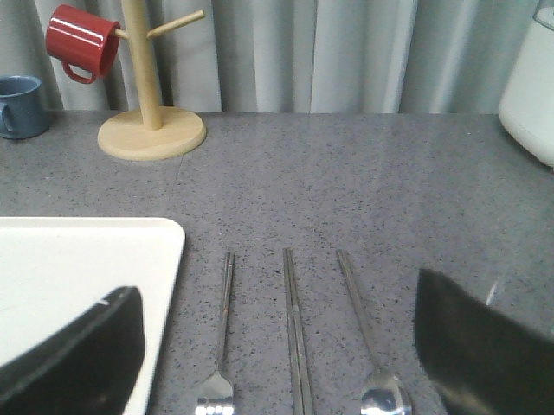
[request] Which of the spoon at x=362, y=319 or the fork at x=225, y=303 could be slid left, as the camera sees it, without getting any closer to the other?
Options: the spoon | the fork
[reply] the fork
[request] With pixel columns counted from the left edge, is the tray at x=78, y=259's column minus the centre column positive or negative?
Options: negative | positive
[reply] negative
